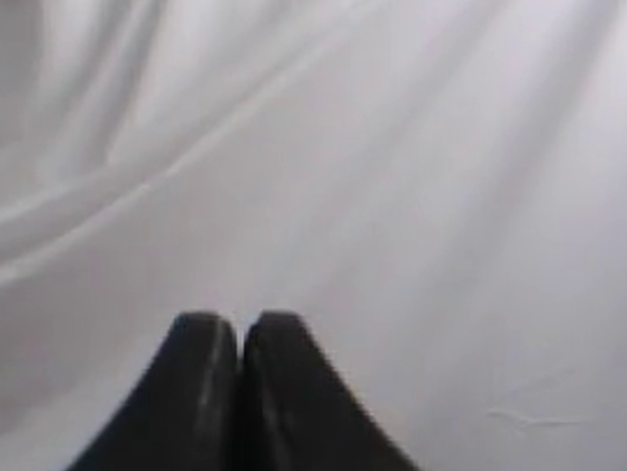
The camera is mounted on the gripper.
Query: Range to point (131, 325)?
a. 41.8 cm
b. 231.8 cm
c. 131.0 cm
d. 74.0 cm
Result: c. 131.0 cm
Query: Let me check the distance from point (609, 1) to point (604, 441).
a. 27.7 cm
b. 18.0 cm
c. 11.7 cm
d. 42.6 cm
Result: d. 42.6 cm
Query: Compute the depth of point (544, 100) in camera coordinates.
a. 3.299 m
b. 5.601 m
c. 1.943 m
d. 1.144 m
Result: d. 1.144 m
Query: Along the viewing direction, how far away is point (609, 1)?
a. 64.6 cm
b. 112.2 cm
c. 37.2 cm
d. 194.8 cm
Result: b. 112.2 cm
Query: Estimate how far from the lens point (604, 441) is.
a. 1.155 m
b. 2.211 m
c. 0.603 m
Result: a. 1.155 m
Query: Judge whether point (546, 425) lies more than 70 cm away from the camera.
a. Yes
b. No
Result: a. Yes
